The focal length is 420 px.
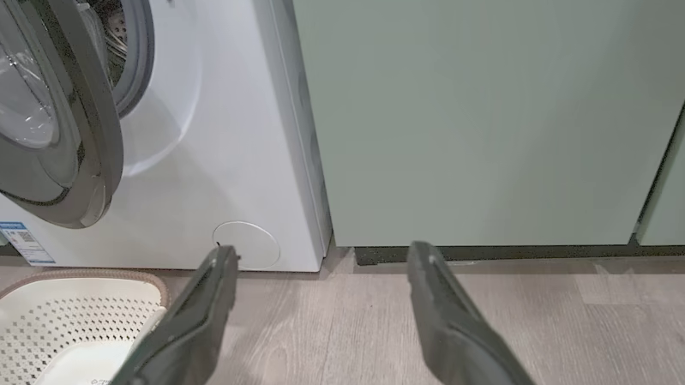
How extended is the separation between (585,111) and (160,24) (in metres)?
0.49

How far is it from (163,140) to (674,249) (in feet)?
2.47

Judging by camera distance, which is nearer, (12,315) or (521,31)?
(521,31)

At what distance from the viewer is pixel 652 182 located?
527 mm

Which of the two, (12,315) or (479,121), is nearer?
(479,121)

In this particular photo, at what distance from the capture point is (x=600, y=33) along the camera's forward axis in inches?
16.59

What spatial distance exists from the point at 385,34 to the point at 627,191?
36.6 cm

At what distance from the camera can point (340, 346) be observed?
1.970ft

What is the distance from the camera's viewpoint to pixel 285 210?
0.61 m

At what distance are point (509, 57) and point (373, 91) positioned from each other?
147 mm

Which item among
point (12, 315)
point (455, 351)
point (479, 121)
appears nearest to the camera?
point (455, 351)

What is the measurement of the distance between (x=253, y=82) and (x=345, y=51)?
11.4 cm

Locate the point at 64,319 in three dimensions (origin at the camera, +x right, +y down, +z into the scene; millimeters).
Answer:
(-429, 198, 614)

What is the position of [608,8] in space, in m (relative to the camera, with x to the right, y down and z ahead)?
(0.256, -0.177, 0.406)

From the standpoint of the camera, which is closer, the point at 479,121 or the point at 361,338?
the point at 479,121

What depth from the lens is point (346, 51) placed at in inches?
17.90

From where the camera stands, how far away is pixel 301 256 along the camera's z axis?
0.67 meters

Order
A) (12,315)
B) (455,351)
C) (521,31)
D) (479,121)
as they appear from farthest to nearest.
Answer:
(12,315) > (479,121) > (521,31) > (455,351)

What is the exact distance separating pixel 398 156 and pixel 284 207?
183 millimetres

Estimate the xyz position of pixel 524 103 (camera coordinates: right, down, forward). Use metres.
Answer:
(0.203, -0.099, 0.474)

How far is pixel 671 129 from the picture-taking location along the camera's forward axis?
479mm

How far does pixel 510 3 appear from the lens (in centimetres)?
41.1

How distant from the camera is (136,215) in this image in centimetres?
65.4
